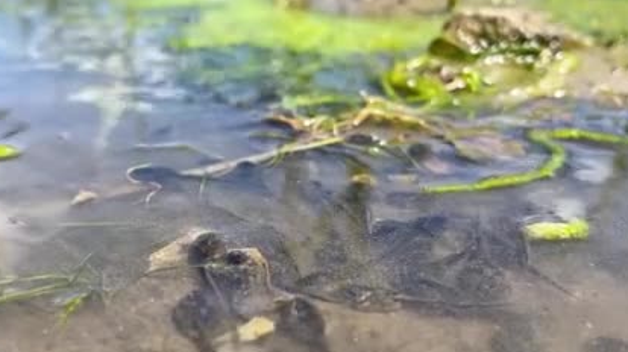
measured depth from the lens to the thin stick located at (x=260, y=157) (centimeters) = 33.7
